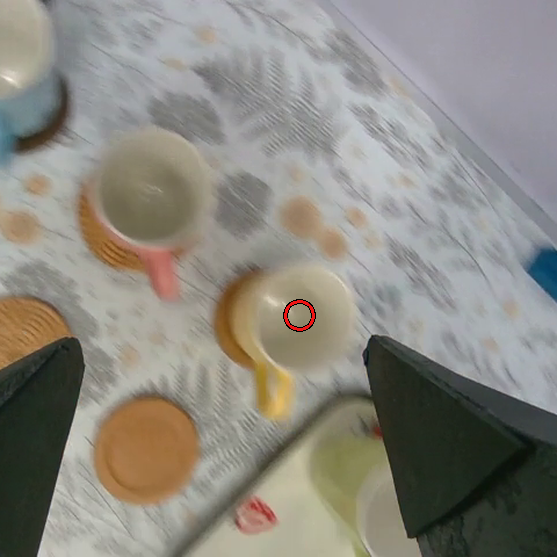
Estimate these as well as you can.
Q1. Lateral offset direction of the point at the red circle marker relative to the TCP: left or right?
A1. right

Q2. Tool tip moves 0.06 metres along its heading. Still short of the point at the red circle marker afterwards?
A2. yes

